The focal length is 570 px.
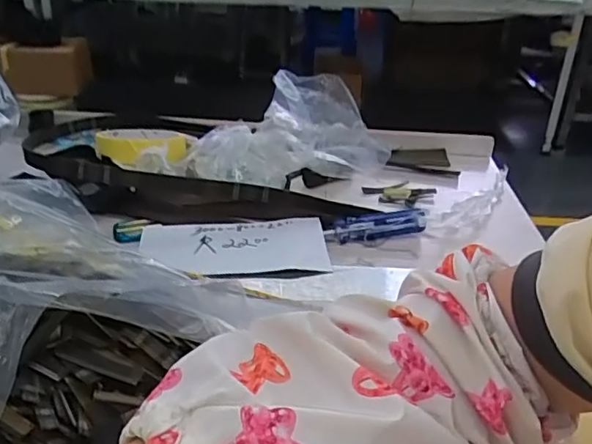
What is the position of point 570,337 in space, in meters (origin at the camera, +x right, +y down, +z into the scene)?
(0.120, 0.050, 0.249)

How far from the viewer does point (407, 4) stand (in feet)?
7.862

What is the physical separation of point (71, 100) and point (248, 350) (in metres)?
2.448

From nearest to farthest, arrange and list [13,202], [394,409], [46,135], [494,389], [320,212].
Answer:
[394,409] < [494,389] < [13,202] < [320,212] < [46,135]

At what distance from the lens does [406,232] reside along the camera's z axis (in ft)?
1.715

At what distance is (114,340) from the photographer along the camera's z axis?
1.136ft

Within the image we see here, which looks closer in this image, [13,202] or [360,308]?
[360,308]

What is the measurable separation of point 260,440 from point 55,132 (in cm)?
55.5

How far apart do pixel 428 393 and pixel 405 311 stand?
46 mm

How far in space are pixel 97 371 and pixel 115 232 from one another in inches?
7.86

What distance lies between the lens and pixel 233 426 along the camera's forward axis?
0.720 ft

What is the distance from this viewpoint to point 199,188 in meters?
0.524

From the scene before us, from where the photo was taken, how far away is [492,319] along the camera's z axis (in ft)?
0.941

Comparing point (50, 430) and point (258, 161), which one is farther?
point (258, 161)

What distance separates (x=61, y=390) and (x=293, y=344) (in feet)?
0.481

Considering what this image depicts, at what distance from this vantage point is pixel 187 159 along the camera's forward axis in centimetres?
59.9

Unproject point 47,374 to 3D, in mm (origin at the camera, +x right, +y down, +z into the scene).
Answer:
(-141, 86, 325)

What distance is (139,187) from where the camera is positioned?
0.526m

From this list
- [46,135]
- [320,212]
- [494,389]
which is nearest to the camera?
[494,389]

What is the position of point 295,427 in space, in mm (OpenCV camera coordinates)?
(0, 79, 220)

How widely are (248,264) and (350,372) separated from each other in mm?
234

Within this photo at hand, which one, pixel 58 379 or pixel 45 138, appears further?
pixel 45 138

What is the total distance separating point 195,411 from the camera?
0.225 meters
